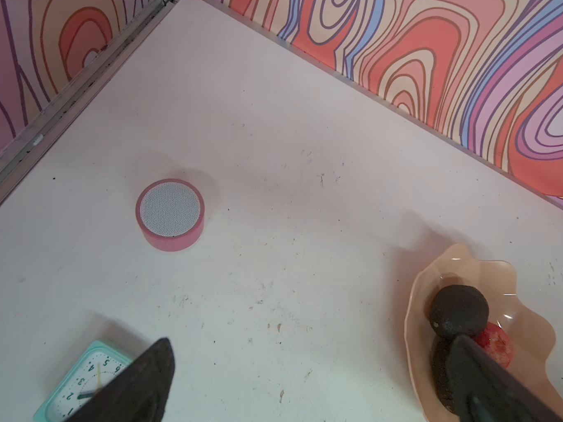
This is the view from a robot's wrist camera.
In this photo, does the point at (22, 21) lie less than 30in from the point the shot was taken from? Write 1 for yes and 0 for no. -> 1
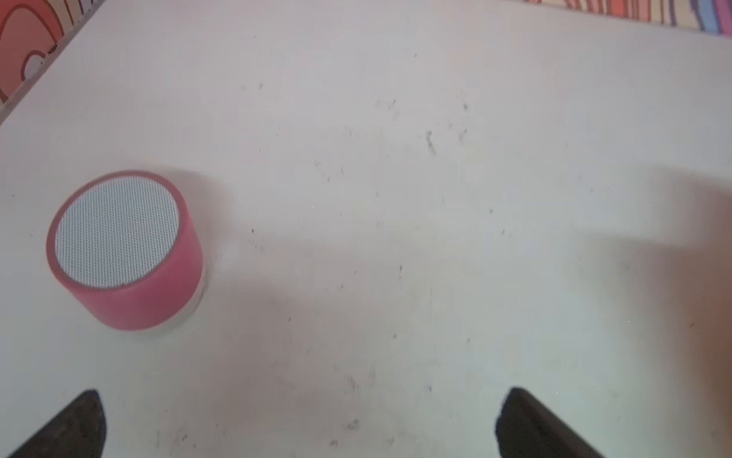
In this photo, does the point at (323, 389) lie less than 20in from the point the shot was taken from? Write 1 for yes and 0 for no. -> 1
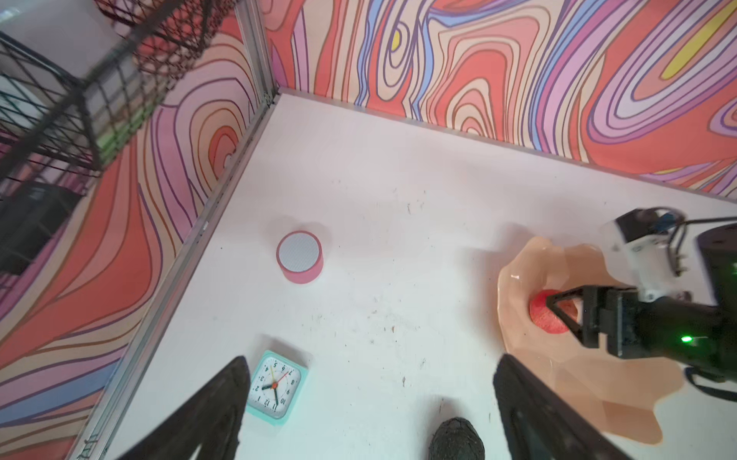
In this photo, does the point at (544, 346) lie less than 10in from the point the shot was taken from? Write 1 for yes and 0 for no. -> 0
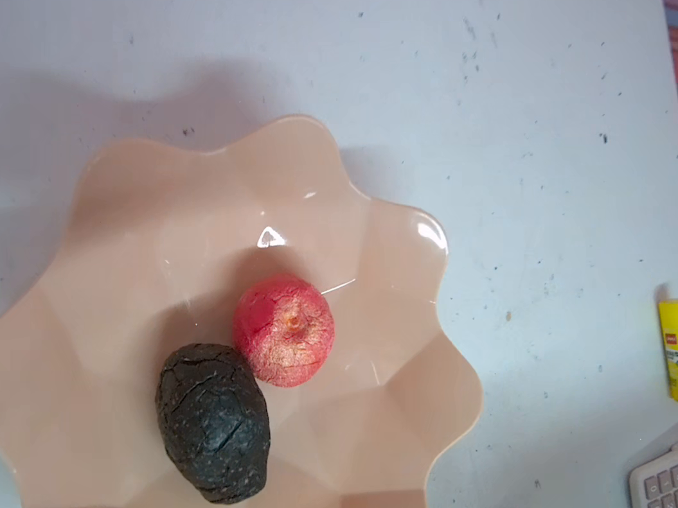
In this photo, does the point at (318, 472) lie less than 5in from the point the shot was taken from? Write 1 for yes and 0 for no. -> 0
